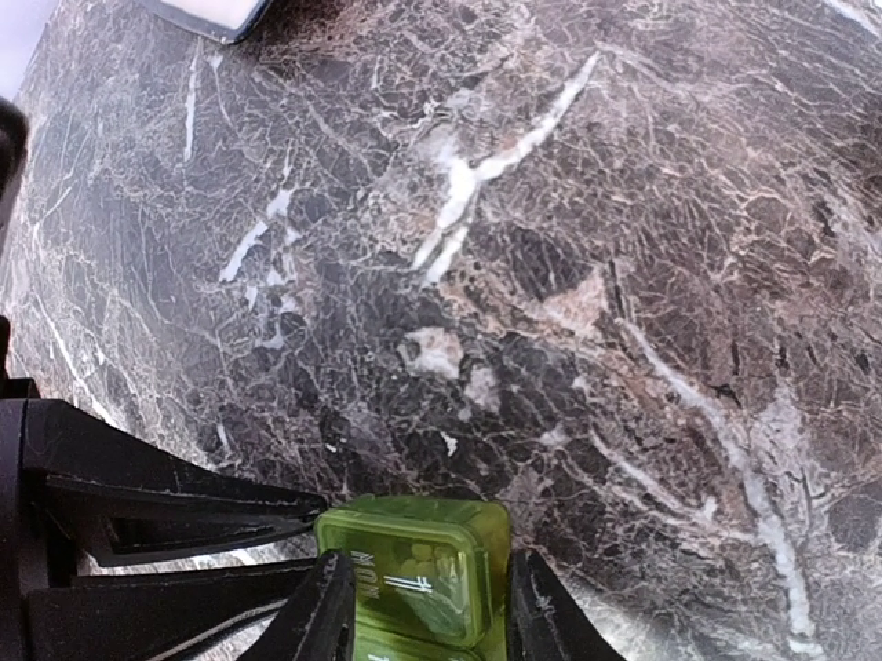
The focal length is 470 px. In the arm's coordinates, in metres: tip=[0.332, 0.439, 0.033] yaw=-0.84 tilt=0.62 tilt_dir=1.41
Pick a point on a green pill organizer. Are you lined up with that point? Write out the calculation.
Green pill organizer: at (430, 557)
Where the gripper would land, going straight down: (429, 571)
Offset right in the image ~ 0.005 m
Offset up in the image ~ 0.008 m
Image right, in the arm's axes = (cos(yaw), sin(yaw)) = (cos(-0.84), sin(-0.84)) = (0.667, -0.745)
Image up, in the arm's axes = (-sin(yaw), cos(yaw)) = (0.745, 0.667)
Move = offset right * image right + offset up * image up = 0.005 * (0.667, -0.745) + 0.008 * (0.745, 0.667) = (0.009, 0.002) m
New position = tip + move = (0.332, 0.439) + (0.009, 0.002) = (0.341, 0.441) m
Distance to move = sqrt(0.009**2 + 0.002**2) = 0.009 m
Lined up (within 0.02 m)? 0.009 < 0.02, so yes
